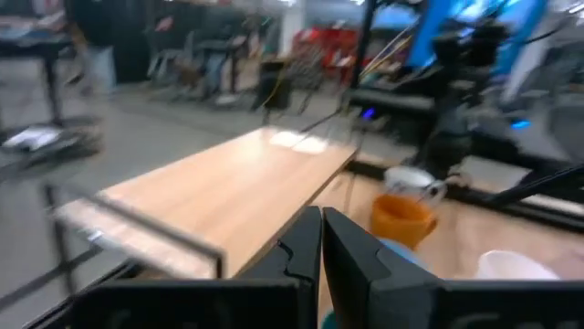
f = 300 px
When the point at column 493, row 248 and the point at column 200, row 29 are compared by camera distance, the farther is the point at column 200, row 29.
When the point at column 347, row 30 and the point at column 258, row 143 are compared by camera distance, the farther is the point at column 347, row 30.
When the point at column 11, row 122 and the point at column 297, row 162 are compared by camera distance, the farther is the point at column 11, row 122.
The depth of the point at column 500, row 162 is 948 millimetres.
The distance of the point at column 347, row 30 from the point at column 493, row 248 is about 4316 millimetres.
